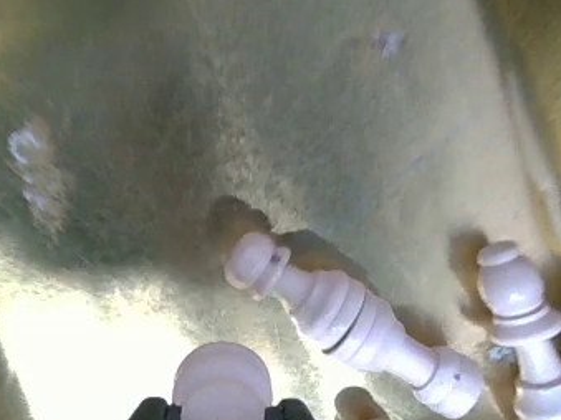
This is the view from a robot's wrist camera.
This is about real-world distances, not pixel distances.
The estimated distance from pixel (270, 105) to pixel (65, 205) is 4.8 cm.
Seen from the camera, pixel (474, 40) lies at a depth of 14.3 cm.
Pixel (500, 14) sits 14.3 cm from the camera.
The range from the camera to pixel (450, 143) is 14.5 cm.
